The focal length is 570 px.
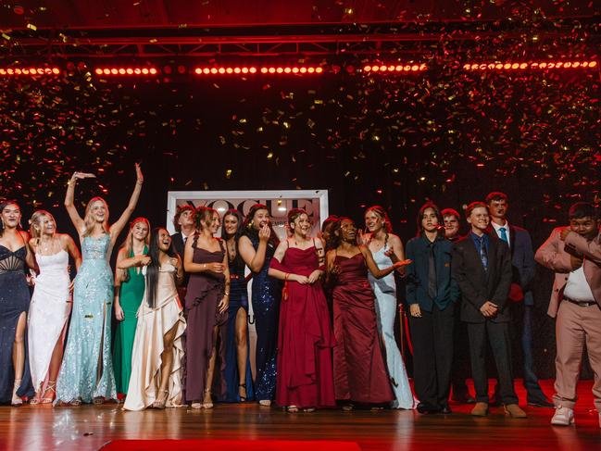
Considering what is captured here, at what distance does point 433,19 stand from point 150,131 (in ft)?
13.5

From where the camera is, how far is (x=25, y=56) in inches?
297

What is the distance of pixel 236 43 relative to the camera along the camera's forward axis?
24.7 ft

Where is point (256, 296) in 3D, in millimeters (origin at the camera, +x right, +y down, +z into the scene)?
(-439, 704, 5668)

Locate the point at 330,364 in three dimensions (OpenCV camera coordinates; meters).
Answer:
(0.26, 1.20, 4.96)

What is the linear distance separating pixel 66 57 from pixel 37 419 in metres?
5.15

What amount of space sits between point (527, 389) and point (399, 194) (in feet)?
11.2

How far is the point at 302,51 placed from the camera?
7727mm

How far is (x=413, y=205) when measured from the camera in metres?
7.89

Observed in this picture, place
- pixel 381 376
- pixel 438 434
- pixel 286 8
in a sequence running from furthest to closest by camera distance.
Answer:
pixel 286 8, pixel 381 376, pixel 438 434

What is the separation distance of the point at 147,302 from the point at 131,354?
2.42 feet

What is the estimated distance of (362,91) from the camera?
7.93m

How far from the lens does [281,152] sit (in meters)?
8.11

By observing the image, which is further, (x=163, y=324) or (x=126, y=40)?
(x=126, y=40)

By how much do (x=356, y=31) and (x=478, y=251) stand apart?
3857 mm

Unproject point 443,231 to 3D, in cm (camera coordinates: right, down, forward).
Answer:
(146, 6, 590)

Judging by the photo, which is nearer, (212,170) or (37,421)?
(37,421)

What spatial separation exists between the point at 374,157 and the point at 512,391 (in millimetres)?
4163

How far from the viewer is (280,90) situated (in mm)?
8188

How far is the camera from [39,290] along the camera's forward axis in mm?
5883

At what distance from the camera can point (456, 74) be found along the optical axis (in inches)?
304

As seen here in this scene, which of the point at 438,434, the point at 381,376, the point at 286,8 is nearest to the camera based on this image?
the point at 438,434
